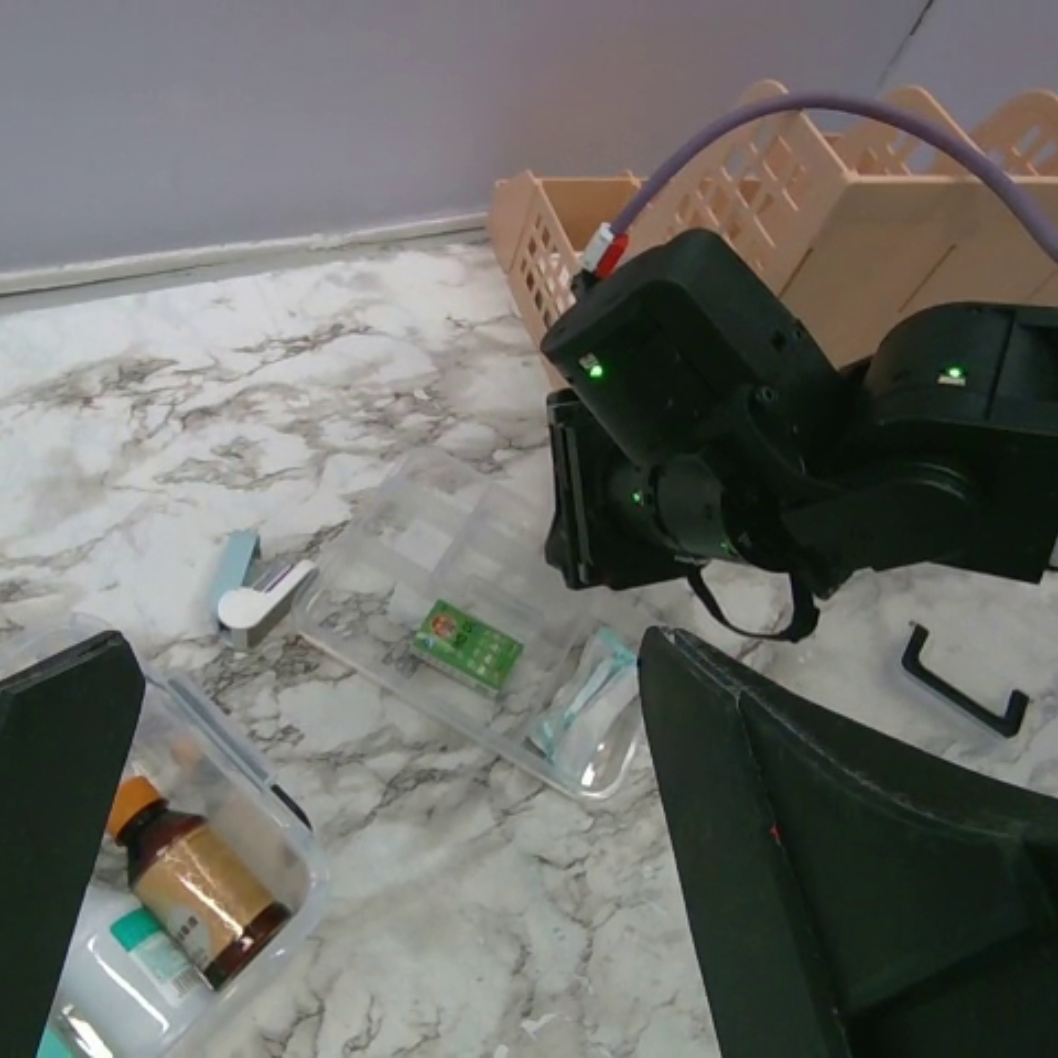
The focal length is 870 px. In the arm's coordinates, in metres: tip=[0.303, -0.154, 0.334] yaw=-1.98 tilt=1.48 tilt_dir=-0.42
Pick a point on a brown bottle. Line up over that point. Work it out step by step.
Brown bottle: at (206, 887)
Going straight down, the gripper lands at: (304, 932)
Error right in the image ≈ -0.043 m
Error up in the image ≈ 0.019 m
Image right, in the arm's axes = (cos(yaw), sin(yaw)) = (cos(-1.98), sin(-1.98)) = (-0.398, -0.917)
Image up, in the arm's axes = (-sin(yaw), cos(yaw)) = (0.917, -0.398)
Move = error right × image right + error up × image up = -0.043 × (-0.398, -0.917) + 0.019 × (0.917, -0.398) = (0.035, 0.032) m
Goal = tip + move = (0.303, -0.154) + (0.035, 0.032) = (0.338, -0.122) m
Length of the move = √(0.035² + 0.032²) = 0.047 m
Lined up to begin with (within 0.02 m)? 0.047 ≥ 0.02, so no
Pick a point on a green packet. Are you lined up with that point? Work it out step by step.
Green packet: at (468, 644)
Going straight down, the gripper lands at: (304, 932)
Error right in the image ≈ 0.082 m
Error up in the image ≈ 0.159 m
Image right, in the arm's axes = (cos(yaw), sin(yaw)) = (cos(-1.98), sin(-1.98)) = (-0.398, -0.917)
Image up, in the arm's axes = (-sin(yaw), cos(yaw)) = (0.917, -0.398)
Move = error right × image right + error up × image up = 0.082 × (-0.398, -0.917) + 0.159 × (0.917, -0.398) = (0.113, -0.138) m
Goal = tip + move = (0.303, -0.154) + (0.113, -0.138) = (0.416, -0.292) m
Length of the move = √(0.113² + (-0.138)²) = 0.178 m
Lined up (within 0.02 m)? 0.178 ≥ 0.02, so no
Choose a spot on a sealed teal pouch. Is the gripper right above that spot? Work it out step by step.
Sealed teal pouch: at (587, 706)
Going straight down, the gripper lands at: (304, 932)
Error right in the image ≈ 0.152 m
Error up in the image ≈ 0.130 m
Image right, in the arm's axes = (cos(yaw), sin(yaw)) = (cos(-1.98), sin(-1.98)) = (-0.398, -0.917)
Image up, in the arm's axes = (-sin(yaw), cos(yaw)) = (0.917, -0.398)
Move = error right × image right + error up × image up = 0.152 × (-0.398, -0.917) + 0.130 × (0.917, -0.398) = (0.059, -0.191) m
Goal = tip + move = (0.303, -0.154) + (0.059, -0.191) = (0.362, -0.345) m
Length of the move = √(0.059² + (-0.191)²) = 0.200 m
Lined up (within 0.02 m)? 0.200 ≥ 0.02, so no
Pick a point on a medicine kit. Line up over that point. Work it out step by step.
Medicine kit: at (228, 821)
Going straight down, the gripper lands at: (304, 932)
Error right in the image ≈ -0.038 m
Error up in the image ≈ 0.049 m
Image right, in the arm's axes = (cos(yaw), sin(yaw)) = (cos(-1.98), sin(-1.98)) = (-0.398, -0.917)
Image up, in the arm's axes = (-sin(yaw), cos(yaw)) = (0.917, -0.398)
Move = error right × image right + error up × image up = -0.038 × (-0.398, -0.917) + 0.049 × (0.917, -0.398) = (0.060, 0.015) m
Goal = tip + move = (0.303, -0.154) + (0.060, 0.015) = (0.363, -0.139) m
Length of the move = √(0.060² + 0.015²) = 0.062 m
Lined up to begin with (within 0.02 m)? 0.062 ≥ 0.02, so no
